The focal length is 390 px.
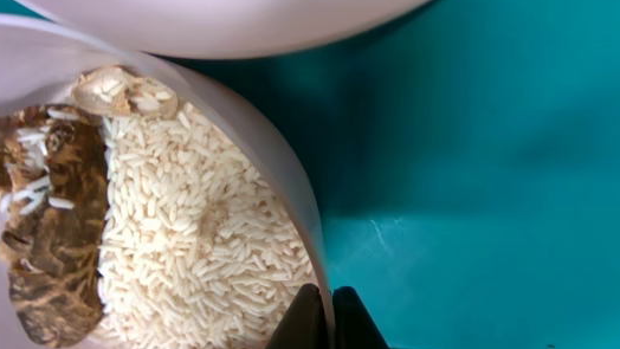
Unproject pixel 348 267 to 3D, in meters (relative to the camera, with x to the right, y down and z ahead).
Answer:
(0.013, 0.030, 0.125)

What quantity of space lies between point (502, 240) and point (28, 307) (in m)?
0.142

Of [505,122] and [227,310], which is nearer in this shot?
[505,122]

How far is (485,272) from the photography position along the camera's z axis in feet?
0.382

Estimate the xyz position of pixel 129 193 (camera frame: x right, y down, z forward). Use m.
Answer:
(-0.055, 0.006, 0.121)

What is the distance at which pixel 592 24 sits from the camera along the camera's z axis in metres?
0.089

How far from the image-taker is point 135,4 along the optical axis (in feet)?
0.341

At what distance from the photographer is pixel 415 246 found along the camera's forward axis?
11.8 centimetres

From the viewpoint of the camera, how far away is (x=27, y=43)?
9.8cm

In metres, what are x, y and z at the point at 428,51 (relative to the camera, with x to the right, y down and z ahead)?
(0.031, -0.032, 0.098)

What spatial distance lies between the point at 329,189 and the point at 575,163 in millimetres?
69

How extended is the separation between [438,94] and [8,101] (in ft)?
0.377

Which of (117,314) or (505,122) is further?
(117,314)

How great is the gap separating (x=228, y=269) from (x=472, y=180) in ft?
0.257

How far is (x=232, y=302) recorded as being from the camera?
124 millimetres

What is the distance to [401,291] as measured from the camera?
0.408ft

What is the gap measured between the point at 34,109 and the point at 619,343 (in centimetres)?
18.8

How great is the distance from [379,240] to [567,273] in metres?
0.057

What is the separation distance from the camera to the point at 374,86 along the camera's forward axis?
0.341ft

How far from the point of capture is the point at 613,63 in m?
0.091
